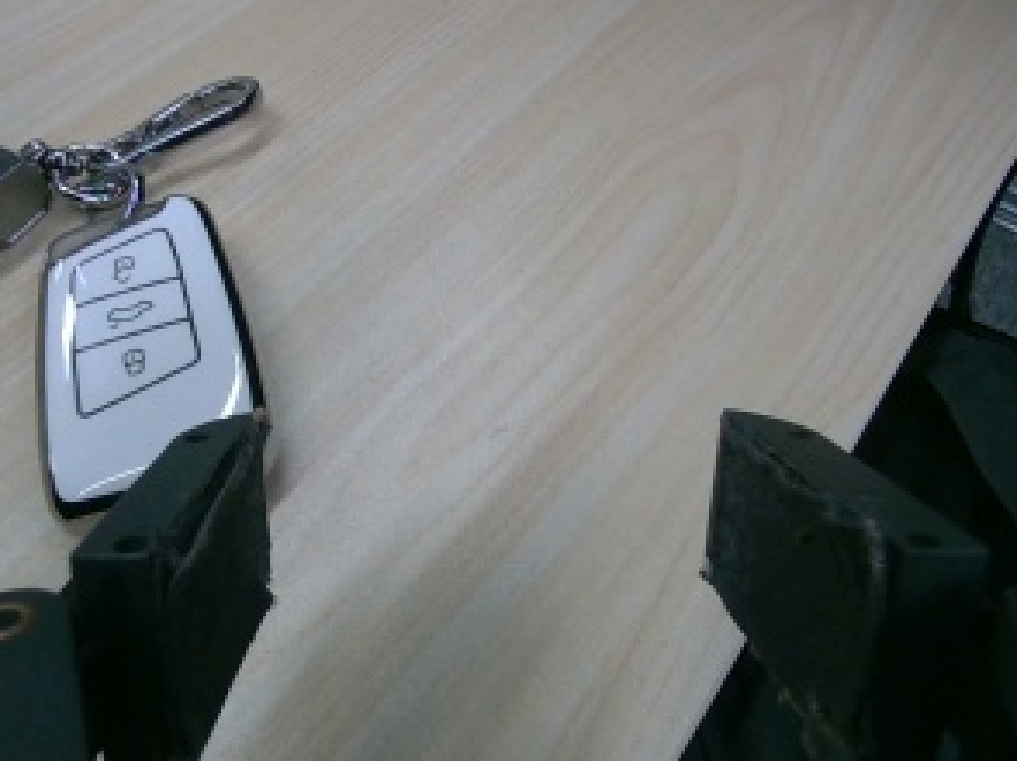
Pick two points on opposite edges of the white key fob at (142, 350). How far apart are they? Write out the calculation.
Real size ~ 3.8 cm
Opposite edges: (43, 382), (244, 319)
Apparent size = sqrt((244 - 43)**2 + (382 - 319)**2) = 211 px
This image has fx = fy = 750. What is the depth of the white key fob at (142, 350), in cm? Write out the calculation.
Depth = focal length * real size / apparent size = 750 * 3.8 / 211 = 13.5 cm
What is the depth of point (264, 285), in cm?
16.5
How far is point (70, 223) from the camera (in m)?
0.17
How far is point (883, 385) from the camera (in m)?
0.16
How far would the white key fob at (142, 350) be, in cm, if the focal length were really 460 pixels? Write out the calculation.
Depth = focal length * real size / apparent size = 460 * 3.8 / 211 = 8.3 cm
